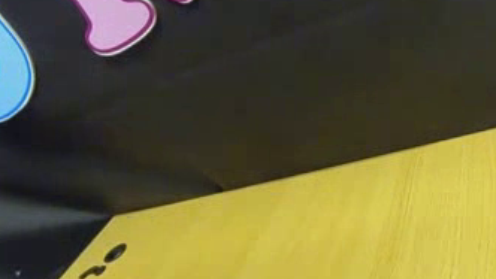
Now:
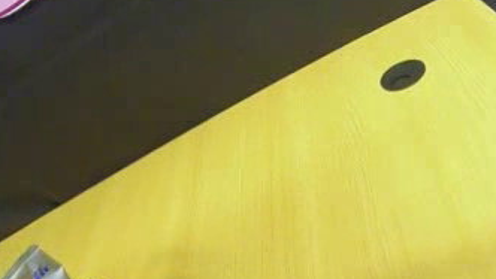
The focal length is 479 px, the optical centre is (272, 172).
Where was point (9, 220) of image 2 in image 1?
[165, 192]
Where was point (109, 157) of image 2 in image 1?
[303, 158]
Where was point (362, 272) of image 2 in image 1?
out of view
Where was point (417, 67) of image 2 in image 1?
out of view
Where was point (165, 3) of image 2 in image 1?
[427, 9]
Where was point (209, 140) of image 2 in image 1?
[425, 171]
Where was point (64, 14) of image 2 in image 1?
out of view
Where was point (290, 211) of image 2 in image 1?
out of view
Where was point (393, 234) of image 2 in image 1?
out of view
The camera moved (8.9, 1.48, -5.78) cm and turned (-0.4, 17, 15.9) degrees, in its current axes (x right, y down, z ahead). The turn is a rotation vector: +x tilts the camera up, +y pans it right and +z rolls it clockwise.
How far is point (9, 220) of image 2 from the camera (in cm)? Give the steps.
Match in image 1: (165, 192)
Lens distortion: too large to triangulate
Depth ≈ 78.3 cm
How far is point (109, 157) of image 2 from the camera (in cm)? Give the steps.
Match in image 1: (303, 158)
Lens distortion: too large to triangulate
Depth ≈ 69.2 cm
